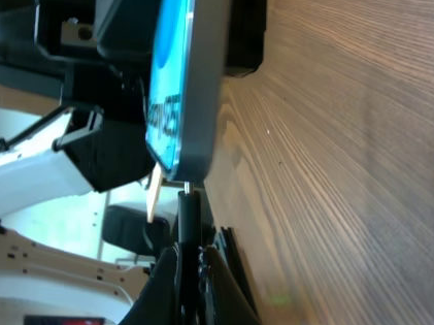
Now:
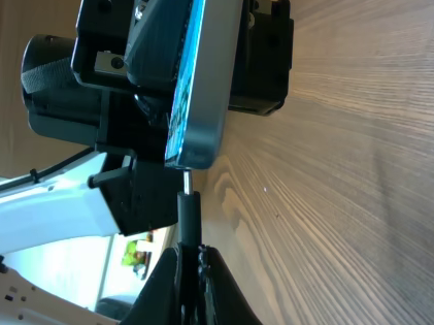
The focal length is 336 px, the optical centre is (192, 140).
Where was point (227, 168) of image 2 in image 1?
[228, 100]
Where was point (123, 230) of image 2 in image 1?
moved
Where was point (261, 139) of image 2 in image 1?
[266, 75]
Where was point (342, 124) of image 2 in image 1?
[361, 78]
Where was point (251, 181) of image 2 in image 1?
[253, 119]
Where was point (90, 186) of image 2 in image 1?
moved
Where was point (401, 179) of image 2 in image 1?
[421, 156]
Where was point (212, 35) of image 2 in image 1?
moved
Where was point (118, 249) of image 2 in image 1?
hidden
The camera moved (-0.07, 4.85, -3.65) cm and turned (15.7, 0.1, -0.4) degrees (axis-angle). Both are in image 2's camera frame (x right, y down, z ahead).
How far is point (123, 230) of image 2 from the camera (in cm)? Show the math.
Match in image 1: it moved, so can't triangulate
Estimated depth ≈ 27.2 cm
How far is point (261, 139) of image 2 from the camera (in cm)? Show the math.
Match in image 1: (266, 75)
Lens distortion: small
Without the rotation = (266, 75) rotated by (-15.7, -0.1, 0.4) degrees = (264, 168)
Disparity in y = 168 − 139 = 29 px
Pixels from centre = 168 − 140 = 28 px
Depth = (focal length × move down − pixels from centre × move ahead) / disparity = (336 × 4.85 − 28 × (-3.65)) / 29 = (1629.6 − (-102.2)) / 29 = 1731.8 / 29 = 59.7 cm
